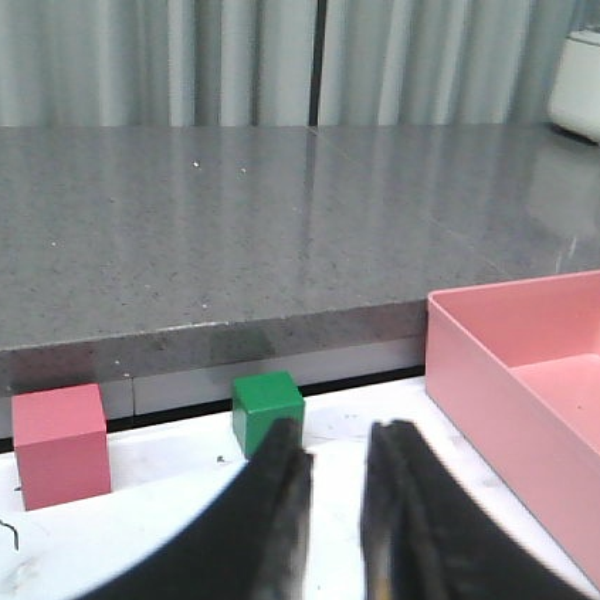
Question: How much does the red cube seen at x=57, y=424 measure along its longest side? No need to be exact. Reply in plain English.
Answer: Best guess, 8 centimetres.

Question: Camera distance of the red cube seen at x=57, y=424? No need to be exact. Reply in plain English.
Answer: It's about 49 centimetres away.

